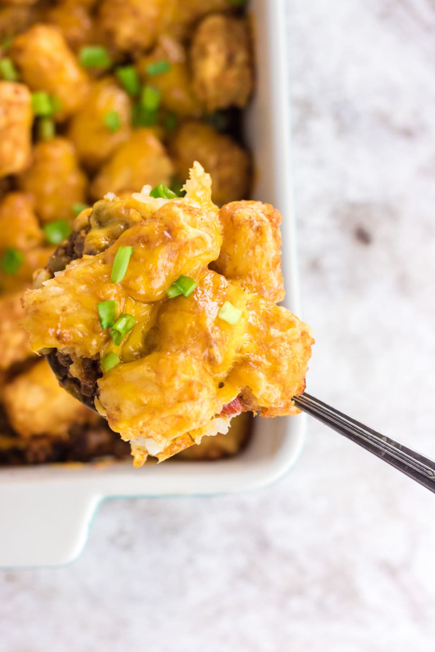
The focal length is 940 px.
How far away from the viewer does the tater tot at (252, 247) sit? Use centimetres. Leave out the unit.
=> 28.2
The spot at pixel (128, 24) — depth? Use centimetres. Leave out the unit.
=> 39.8
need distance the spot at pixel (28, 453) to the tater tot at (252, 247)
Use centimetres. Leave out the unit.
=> 16.2
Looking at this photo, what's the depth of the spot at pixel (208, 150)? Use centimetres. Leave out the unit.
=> 39.5
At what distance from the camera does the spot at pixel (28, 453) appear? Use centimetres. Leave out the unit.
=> 39.3
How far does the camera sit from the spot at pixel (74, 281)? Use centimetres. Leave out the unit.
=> 26.5
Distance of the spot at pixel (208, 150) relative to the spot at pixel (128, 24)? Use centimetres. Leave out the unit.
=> 6.4
